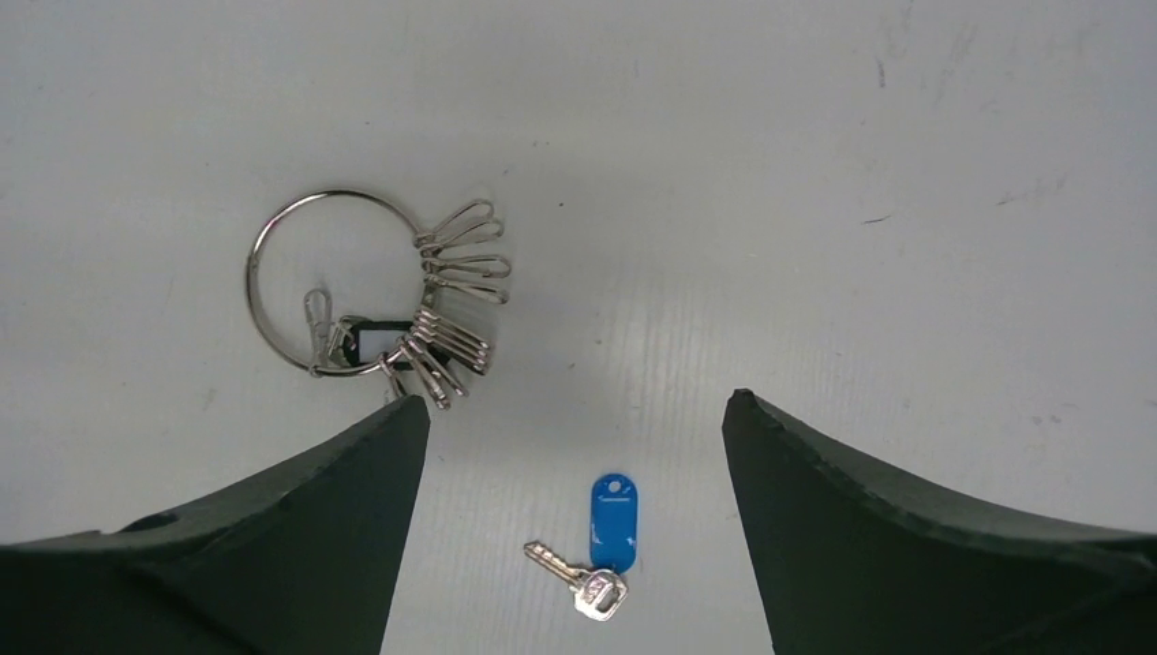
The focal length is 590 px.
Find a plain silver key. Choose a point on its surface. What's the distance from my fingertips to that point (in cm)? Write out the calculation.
Where the fingertips would meet: at (574, 403), depth ≈ 14.9 cm
Plain silver key: at (596, 586), depth ≈ 28.1 cm
Forward = object depth - fingertip depth = 28.1 - 14.9 = 13.2 cm
Right of the fingertips ≈ 1.0 cm
Down from the fingertips ≈ 10.3 cm
Total distance = sqrt(forward^2 + right^2 + down^2) = sqrt(13.2^2 + 1.0^2 + 10.3^2) = 16.8 cm
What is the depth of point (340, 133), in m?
0.259
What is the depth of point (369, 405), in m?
0.268
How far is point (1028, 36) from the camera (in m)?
0.280
